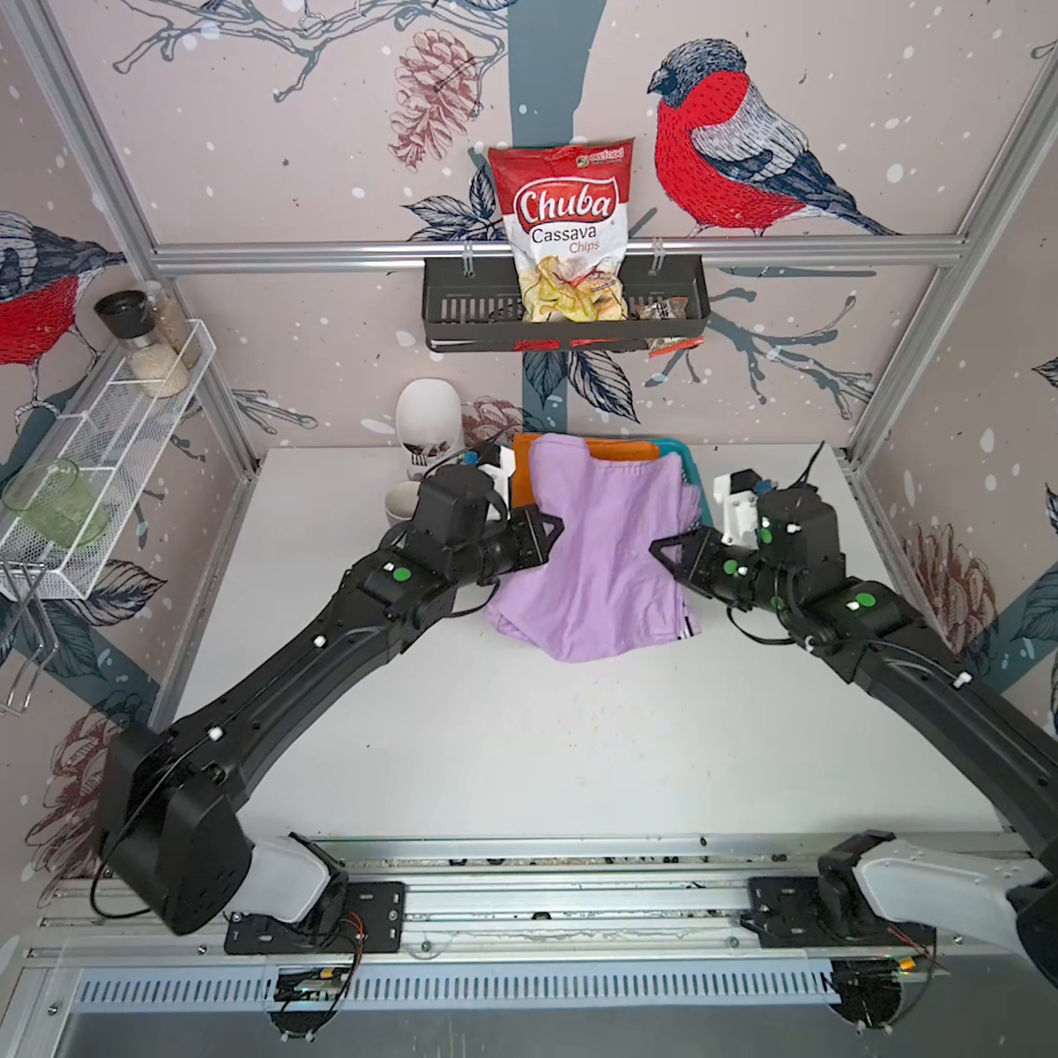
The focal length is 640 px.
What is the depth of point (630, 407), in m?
1.225
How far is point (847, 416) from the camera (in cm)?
124.2
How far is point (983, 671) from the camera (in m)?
0.955
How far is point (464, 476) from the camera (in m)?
0.606
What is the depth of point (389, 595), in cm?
55.1
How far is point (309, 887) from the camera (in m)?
0.621
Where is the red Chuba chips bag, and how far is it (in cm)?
(564, 206), 81.3 cm
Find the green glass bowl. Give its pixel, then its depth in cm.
(61, 505), 67.8 cm
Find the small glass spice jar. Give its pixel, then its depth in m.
(173, 324), 0.870 m
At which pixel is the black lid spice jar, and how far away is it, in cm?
(130, 316), 79.8 cm
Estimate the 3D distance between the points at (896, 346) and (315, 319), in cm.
98.6
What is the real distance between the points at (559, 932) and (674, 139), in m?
1.009
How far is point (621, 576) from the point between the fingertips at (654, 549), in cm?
5.4
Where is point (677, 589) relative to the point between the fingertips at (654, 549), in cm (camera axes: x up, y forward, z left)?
-4.3, -4.1, -1.8
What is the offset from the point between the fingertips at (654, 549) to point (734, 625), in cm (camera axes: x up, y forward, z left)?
-7.2, -11.2, -6.0
